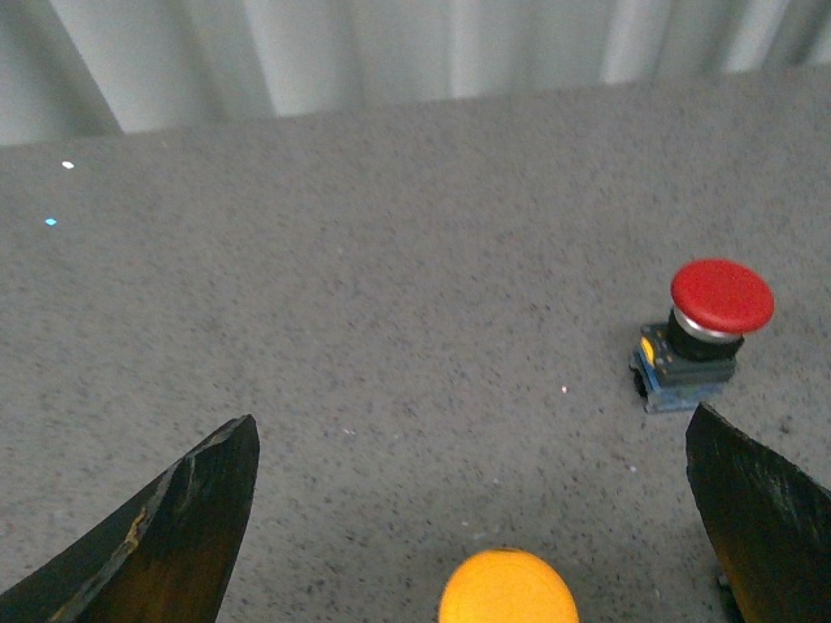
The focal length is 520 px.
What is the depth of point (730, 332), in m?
0.203
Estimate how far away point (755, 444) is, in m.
0.087
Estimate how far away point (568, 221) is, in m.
0.359
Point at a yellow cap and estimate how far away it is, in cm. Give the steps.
Location: (500, 584)
Endpoints: (447, 586), (566, 586)
Size in the image = 566 - 447 = 119 px
Actual size ≈ 3.3 cm
Distance = focal length * actual size / size in the image = 520 * 3.3 / 119 = 14.4 cm
